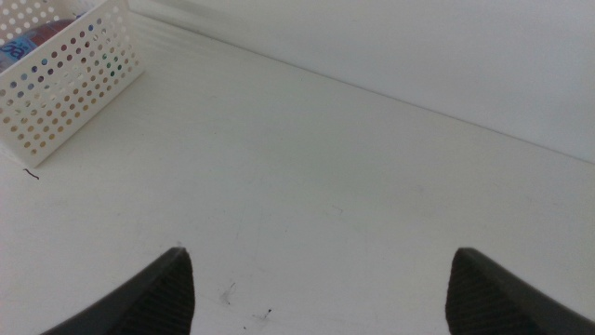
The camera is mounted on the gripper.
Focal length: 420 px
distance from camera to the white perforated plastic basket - 547 millimeters.
